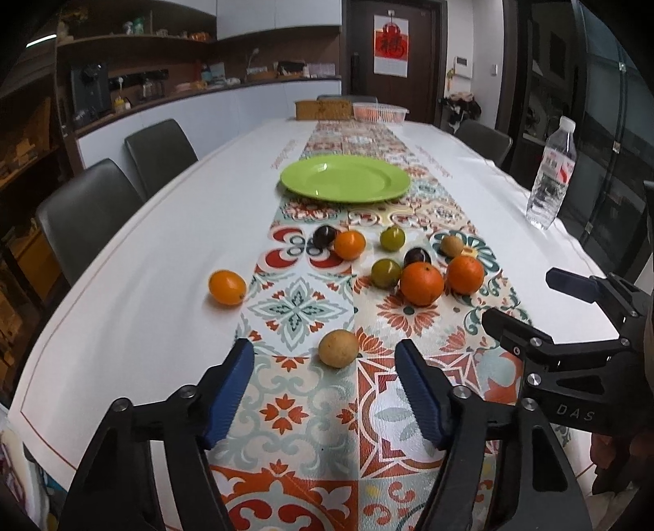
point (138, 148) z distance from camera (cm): 71.8
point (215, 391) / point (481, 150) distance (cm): 99.0
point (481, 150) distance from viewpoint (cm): 68.5
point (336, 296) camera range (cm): 22.8
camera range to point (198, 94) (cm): 112.5
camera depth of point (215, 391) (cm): 7.3
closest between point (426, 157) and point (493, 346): point (493, 346)
